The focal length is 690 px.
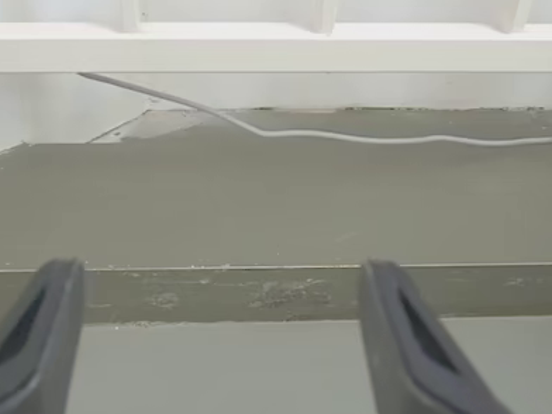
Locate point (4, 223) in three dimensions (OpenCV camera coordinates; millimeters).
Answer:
(-287, 16, 703)

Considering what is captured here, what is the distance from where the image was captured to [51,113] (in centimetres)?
84.1

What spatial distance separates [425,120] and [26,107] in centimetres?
52.5

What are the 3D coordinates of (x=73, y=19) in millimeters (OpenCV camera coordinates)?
(-247, -230, 829)

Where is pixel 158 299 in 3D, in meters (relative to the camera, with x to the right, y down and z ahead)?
(-0.119, 0.092, 0.683)

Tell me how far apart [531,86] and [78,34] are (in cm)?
65.1

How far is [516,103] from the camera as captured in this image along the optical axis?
102.9 cm

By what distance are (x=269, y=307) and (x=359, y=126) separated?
336 millimetres

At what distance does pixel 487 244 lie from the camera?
0.742m

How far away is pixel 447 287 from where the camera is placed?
720mm

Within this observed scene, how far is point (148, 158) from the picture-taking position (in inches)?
32.56

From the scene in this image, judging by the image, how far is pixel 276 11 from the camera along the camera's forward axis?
0.914 m

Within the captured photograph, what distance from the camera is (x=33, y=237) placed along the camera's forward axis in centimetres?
68.7

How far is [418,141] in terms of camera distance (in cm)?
90.7

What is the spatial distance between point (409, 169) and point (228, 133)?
0.747 ft

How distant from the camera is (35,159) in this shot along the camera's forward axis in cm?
80.8

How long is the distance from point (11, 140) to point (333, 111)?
435mm
